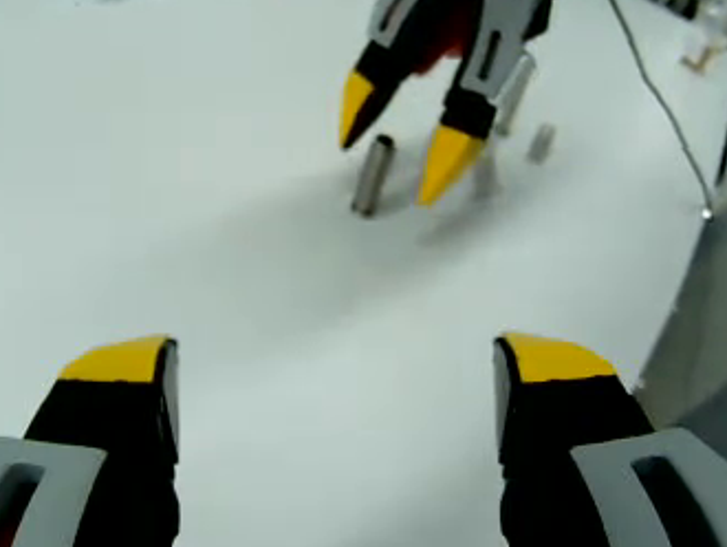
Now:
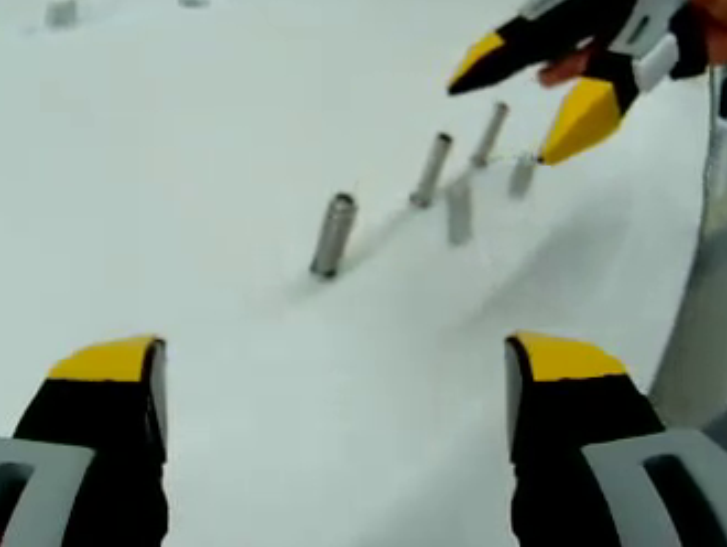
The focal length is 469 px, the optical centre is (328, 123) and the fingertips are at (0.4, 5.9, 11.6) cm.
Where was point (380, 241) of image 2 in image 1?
[412, 188]
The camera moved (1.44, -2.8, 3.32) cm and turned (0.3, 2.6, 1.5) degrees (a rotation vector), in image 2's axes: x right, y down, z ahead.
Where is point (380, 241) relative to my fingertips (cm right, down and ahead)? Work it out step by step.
Same point in image 1: (412, 188)
Lens distortion: small
Corrected for the turn = (412, 188) rotated by (-0.3, -2.6, -1.5) degrees = (392, 188)
Disparity in y = 188 − 241 = -53 px
Pixels from centre = 188 − 123 = 65 px
Depth = (focal length × move down − pixels from centre × move ahead) / disparity = (469 × (-2.8) − 65 × 3.32) / (-53) = (-1313.2 − 215.8) / (-53) = -1529 / (-53) = 28.8 cm
Right of the camera ≈ 3.2 cm
Down from the camera ≈ 7.5 cm
Offset = (right, down, depth) − fingertips = (3.2, 7.5, 28.8) − (0.4, 5.9, 11.6) = (2.8, 1.6, 17.2) cm
Between the fingers? no
